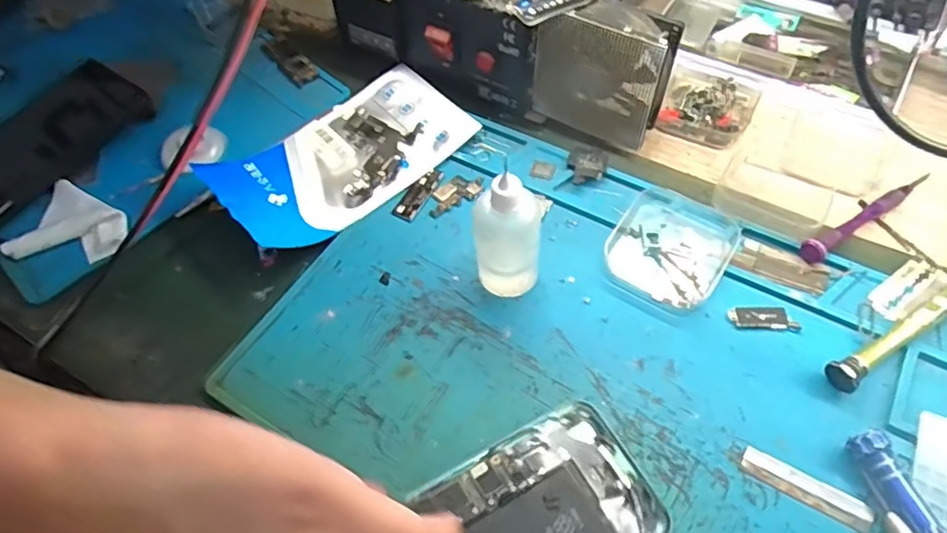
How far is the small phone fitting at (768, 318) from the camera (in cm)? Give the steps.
Edges: (728, 320), (798, 323)
Actual size ≈ 3.8 cm
Size in pixels = √((798 − 728)² + (323 − 320)²) = 70 px
Focal length ≈ 610 px
Distance = focal length × actual size ÷ size in pixels = 610 × 3.8 ÷ 70 = 33.1 cm
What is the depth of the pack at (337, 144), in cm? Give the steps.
Edges: (232, 216), (457, 106)
Actual size ≈ 16.5 cm
Size in pixels = √((457 − 232)² + (216 − 106)²) = 250 px
Distance = focal length × actual size ÷ size in pixels = 610 × 16.5 ÷ 250 = 40.3 cm
